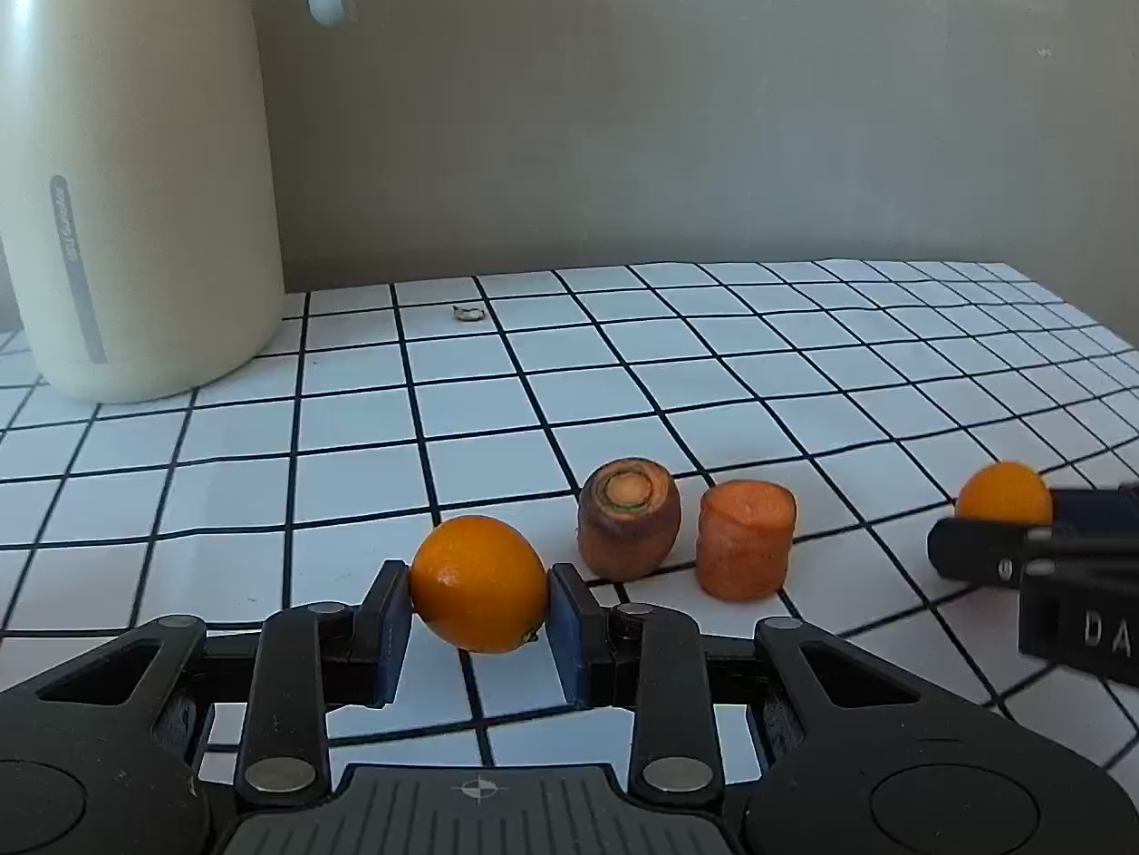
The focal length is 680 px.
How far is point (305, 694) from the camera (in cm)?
7.6
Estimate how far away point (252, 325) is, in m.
0.29
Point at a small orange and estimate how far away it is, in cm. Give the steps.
Position in the image: (477, 581)
Edges: (478, 516), (478, 652)
Size in the image = 652 - 516 = 136 px
True size ≈ 3.0 cm
Depth = focal length · true size / size in the image = 680 · 3.0 / 136 = 15.0 cm
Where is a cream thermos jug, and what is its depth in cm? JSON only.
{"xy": [120, 53], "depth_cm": 20.1}
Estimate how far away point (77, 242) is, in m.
0.23
